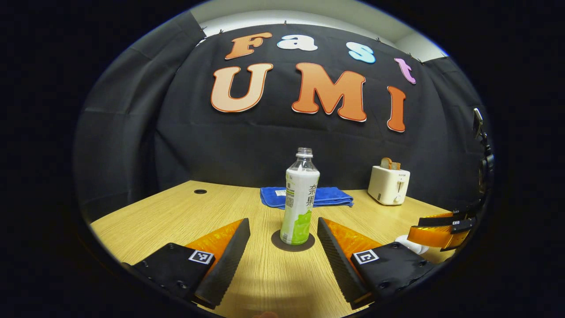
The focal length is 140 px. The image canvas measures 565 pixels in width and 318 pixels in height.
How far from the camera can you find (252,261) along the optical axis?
0.588ft

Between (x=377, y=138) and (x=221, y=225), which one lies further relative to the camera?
(x=377, y=138)

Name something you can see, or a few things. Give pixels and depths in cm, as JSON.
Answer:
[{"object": "dark coaster", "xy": [294, 247], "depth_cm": 22.5}, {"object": "bottle", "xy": [300, 198], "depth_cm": 22.1}]

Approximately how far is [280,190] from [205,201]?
28.8cm

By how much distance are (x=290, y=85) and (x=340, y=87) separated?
0.262 metres

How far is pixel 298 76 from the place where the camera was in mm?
574

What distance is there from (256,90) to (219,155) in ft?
1.280

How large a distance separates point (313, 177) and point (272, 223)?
0.203 m

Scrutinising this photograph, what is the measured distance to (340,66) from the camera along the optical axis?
56.8 cm

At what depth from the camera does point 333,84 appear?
1.905ft

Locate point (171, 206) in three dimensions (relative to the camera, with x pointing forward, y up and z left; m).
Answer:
(0.311, -0.156, 0.338)

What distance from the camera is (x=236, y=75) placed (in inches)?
22.69

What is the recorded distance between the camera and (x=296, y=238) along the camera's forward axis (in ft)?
0.750

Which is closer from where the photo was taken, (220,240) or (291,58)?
(220,240)

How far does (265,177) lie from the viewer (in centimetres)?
63.5

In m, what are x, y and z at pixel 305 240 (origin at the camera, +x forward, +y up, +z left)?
(0.238, -0.178, -0.046)

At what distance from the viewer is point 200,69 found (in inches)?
22.50

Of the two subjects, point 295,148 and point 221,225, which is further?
point 295,148
